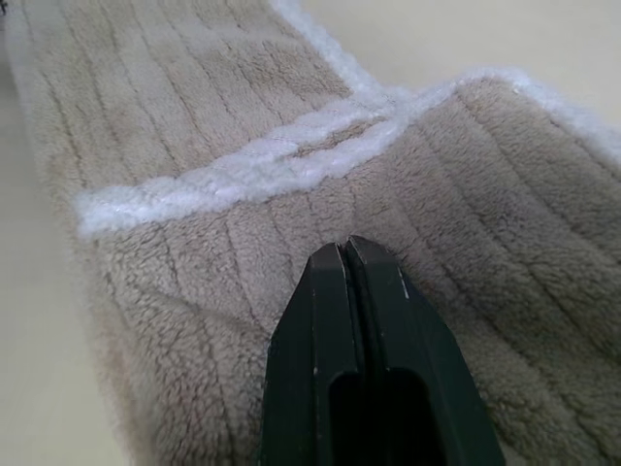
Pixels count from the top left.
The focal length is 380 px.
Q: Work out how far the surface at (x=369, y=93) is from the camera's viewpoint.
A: 12.2 centimetres
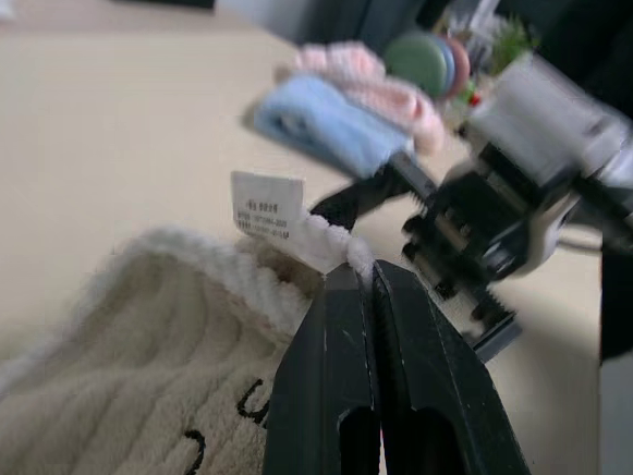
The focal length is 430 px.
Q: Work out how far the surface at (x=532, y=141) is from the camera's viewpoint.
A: 14.6 centimetres
